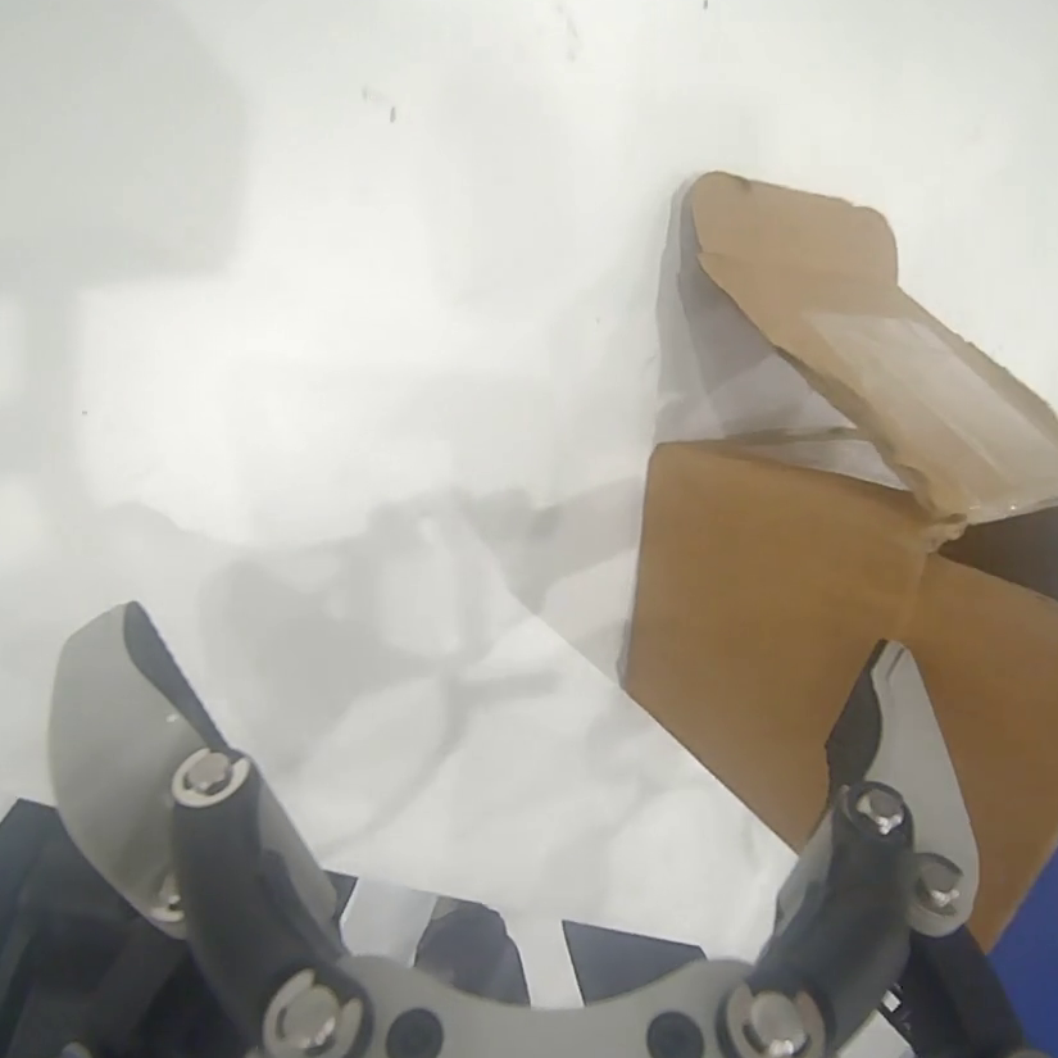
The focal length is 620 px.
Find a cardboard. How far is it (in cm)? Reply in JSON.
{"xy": [776, 572], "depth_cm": 14.0}
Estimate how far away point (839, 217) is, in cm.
15.9
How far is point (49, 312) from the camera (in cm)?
9.9
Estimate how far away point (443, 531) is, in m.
0.150
